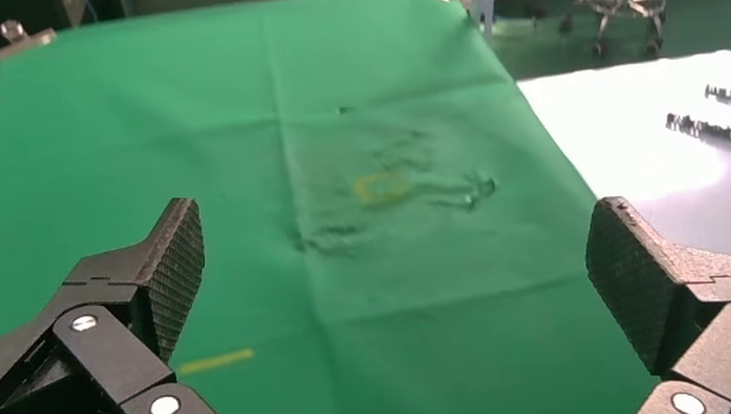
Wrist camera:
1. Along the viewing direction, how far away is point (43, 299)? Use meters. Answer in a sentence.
The range from the camera to point (43, 299) is 0.475 m.
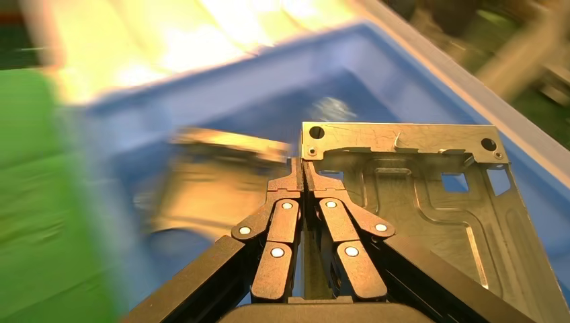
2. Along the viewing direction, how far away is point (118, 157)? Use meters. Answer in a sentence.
The range from the camera to point (118, 157) is 0.273 m.
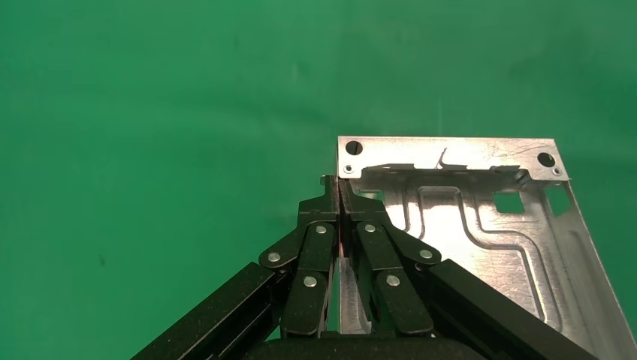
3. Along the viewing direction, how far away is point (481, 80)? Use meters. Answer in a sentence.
The range from the camera to point (481, 80) is 0.240 m.
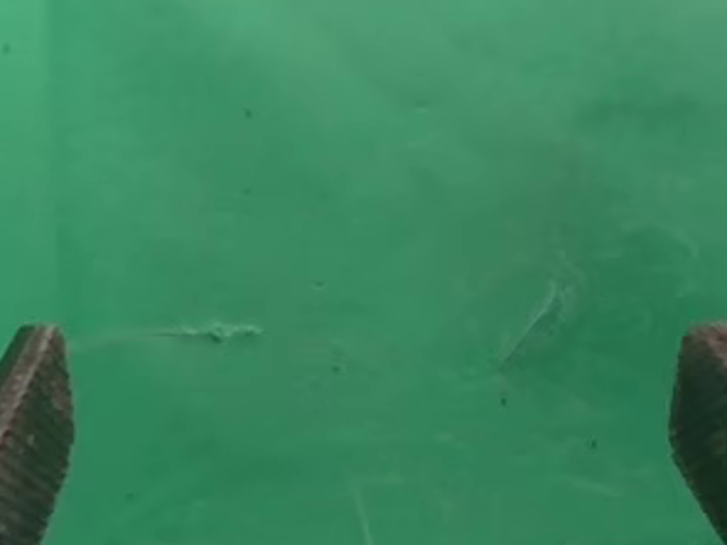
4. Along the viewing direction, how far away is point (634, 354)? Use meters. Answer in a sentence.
The range from the camera to point (634, 354) is 0.298 m.
